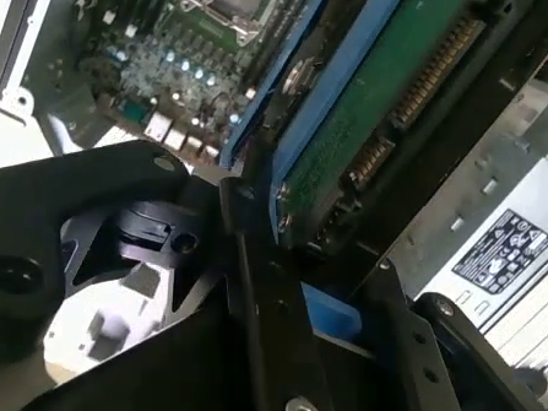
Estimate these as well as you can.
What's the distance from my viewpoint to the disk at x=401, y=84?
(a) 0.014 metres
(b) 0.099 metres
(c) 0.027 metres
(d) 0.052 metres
b
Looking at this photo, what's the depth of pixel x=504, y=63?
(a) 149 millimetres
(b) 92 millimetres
b
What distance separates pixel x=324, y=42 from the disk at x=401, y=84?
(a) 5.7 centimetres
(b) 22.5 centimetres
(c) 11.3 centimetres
a
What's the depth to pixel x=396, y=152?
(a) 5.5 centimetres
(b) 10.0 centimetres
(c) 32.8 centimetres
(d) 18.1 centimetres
b
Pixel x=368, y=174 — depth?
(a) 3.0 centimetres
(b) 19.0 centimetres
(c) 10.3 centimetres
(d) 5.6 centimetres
c
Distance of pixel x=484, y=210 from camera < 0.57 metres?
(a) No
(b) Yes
b
